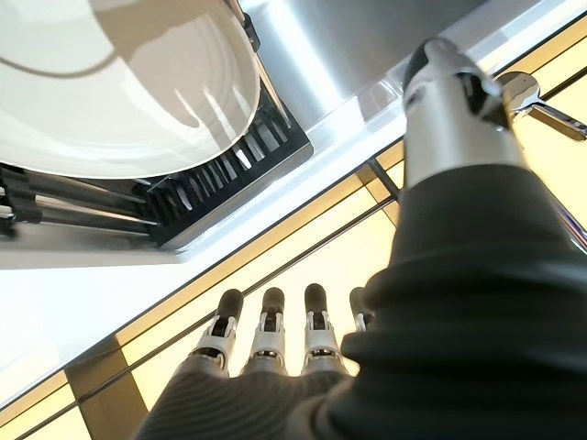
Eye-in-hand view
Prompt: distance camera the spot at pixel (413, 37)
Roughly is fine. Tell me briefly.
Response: The depth is 283 mm.

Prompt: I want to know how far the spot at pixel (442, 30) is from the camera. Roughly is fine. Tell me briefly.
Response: 279 mm or so.

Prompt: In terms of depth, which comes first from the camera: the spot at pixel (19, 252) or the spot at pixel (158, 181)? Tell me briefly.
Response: The spot at pixel (19, 252) sits closer.

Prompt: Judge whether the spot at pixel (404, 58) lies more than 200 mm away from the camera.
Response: yes

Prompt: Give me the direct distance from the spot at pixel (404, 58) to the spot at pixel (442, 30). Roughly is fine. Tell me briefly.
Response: It's about 43 mm.

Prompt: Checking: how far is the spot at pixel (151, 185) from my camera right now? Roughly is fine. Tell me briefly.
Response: Its depth is about 322 mm.

